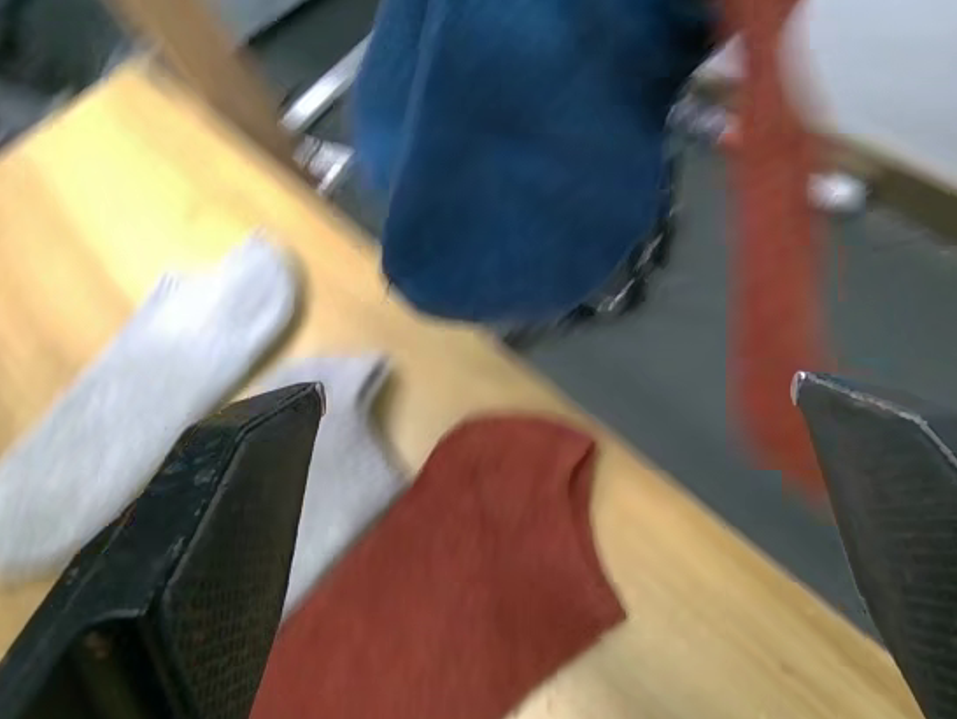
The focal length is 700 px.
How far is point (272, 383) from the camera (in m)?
0.31
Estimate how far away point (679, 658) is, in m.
0.22
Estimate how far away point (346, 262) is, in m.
0.35
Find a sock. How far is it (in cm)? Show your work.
Pixel: (475, 588)
Edge pixels: (357, 543), (529, 691)
Size in pixels = √((529 - 357)² + (691 - 543)²) = 227 px
Physical size ≈ 8.1 cm
Distance = focal length · physical size / size in pixels = 700 · 8.1 / 227 = 25.0 cm
